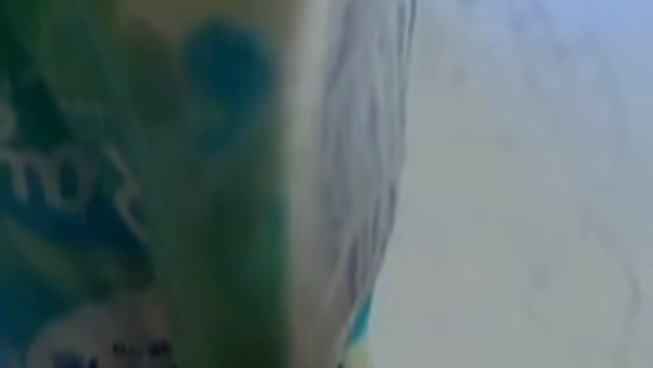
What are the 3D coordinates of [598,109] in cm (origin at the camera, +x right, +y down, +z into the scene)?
(7.6, -2.1, 23.9)

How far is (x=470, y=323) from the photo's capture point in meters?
0.35

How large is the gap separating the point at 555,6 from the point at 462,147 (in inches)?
2.41

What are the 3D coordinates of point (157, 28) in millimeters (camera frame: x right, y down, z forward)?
(-14, -13, 65)

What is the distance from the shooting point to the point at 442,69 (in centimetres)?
23.6

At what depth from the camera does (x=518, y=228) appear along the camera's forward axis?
291 millimetres

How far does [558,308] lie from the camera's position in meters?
0.33

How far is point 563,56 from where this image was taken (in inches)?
8.88

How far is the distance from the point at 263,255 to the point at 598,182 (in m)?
0.21

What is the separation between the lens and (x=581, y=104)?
238 millimetres

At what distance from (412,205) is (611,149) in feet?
0.23

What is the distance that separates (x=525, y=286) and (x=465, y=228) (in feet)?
0.13

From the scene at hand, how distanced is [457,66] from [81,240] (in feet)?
0.54

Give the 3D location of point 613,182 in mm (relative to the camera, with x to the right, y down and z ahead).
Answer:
(88, -1, 263)

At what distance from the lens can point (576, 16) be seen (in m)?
0.21

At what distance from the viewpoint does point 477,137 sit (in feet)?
0.84

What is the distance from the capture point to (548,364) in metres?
0.37
